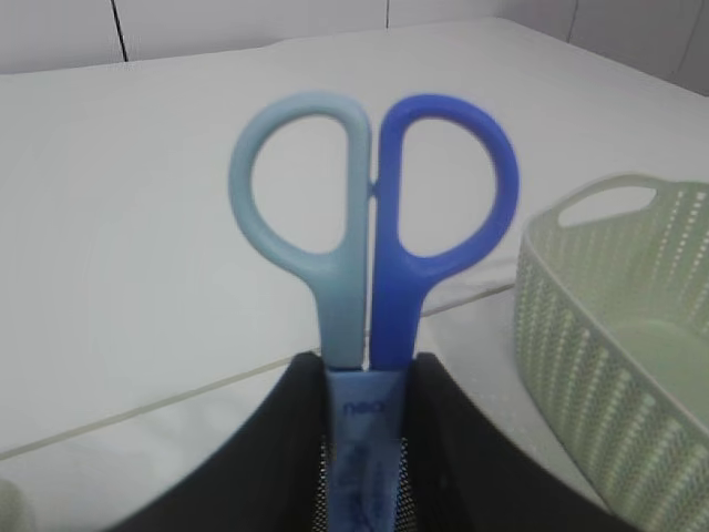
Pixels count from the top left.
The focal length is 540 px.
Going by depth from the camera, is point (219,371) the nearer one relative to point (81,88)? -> yes
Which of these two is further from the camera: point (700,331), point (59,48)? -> Point (59,48) sits farther back.
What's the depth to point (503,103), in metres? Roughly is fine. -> Approximately 0.64 m.
